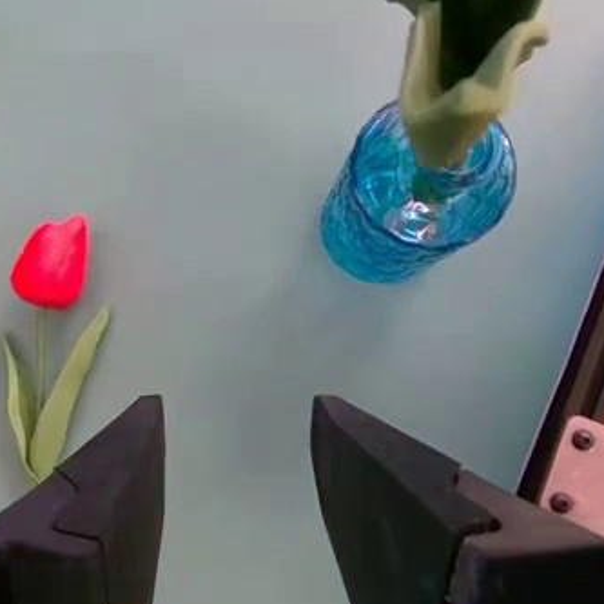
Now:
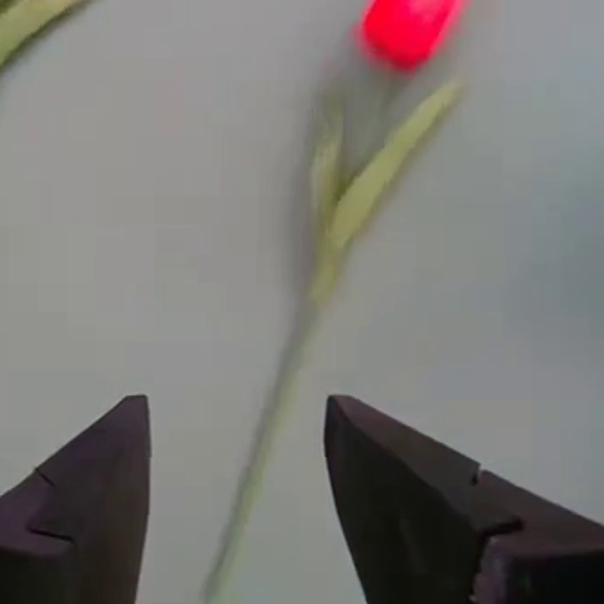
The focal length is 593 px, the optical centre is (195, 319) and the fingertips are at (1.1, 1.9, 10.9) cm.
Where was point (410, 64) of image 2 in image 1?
[65, 306]
